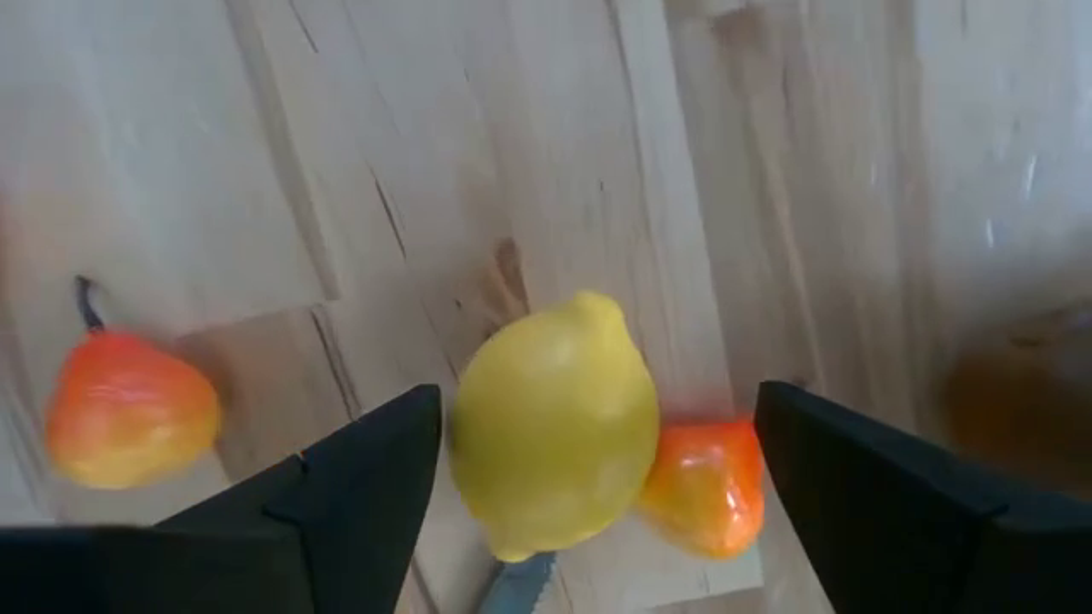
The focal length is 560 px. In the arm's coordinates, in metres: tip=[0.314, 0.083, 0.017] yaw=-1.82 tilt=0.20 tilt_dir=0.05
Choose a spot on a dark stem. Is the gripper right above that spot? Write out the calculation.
Dark stem: pixel (86, 307)
Spot straight below the gripper: (610, 403)
Offset right in the picture ≈ -0.129 m
Offset up in the picture ≈ 0.013 m
Picture right, in the arm's axes = (cos(yaw), sin(yaw)) = (cos(-1.82), sin(-1.82)) = (-0.247, -0.969)
Picture up, in the arm's axes = (-sin(yaw), cos(yaw)) = (0.969, -0.247)
Move = offset right × picture right + offset up × picture up = -0.129 × (-0.247, -0.969) + 0.013 × (0.969, -0.247) = (0.044, 0.122) m
New position = tip + move = (0.314, 0.083) + (0.044, 0.122) = (0.358, 0.205) m
Distance to move = √(0.044² + 0.122²) = 0.130 m
Lined up (within 0.02 m)? 0.130 ≥ 0.02, so no
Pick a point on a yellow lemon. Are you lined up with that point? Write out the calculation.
Yellow lemon: pixel (553, 423)
Spot straight below the gripper: (610, 403)
Offset right in the picture ≈ -0.011 m
Offset up in the picture ≈ -0.002 m
Picture right, in the arm's axes = (cos(yaw), sin(yaw)) = (cos(-1.82), sin(-1.82)) = (-0.247, -0.969)
Picture up, in the arm's axes = (-sin(yaw), cos(yaw)) = (0.969, -0.247)
Move = offset right × picture right + offset up × picture up = -0.011 × (-0.247, -0.969) + (-0.002) × (0.969, -0.247) = (0.001, 0.011) m
New position = tip + move = (0.314, 0.083) + (0.001, 0.011) = (0.315, 0.094) m
Distance to move = √(0.001² + 0.011²) = 0.011 m
Lined up (within 0.02 m)? 0.011 < 0.02, so yes
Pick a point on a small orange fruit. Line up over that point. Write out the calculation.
Small orange fruit: pixel (703, 486)
Spot straight below the gripper: (610, 403)
Offset right in the picture ≈ 0.021 m
Offset up in the picture ≈ -0.021 m
Picture right, in the arm's axes = (cos(yaw), sin(yaw)) = (cos(-1.82), sin(-1.82)) = (-0.247, -0.969)
Picture up, in the arm's axes = (-sin(yaw), cos(yaw)) = (0.969, -0.247)
Move = offset right × picture right + offset up × picture up = 0.021 × (-0.247, -0.969) + (-0.021) × (0.969, -0.247) = (-0.026, -0.015) m
New position = tip + move = (0.314, 0.083) + (-0.026, -0.015) = (0.288, 0.068) m
Distance to move = √((-0.026)² + (-0.015)²) = 0.030 m
Lined up to begin with (within 0.02 m)? 0.030 ≥ 0.02, so no
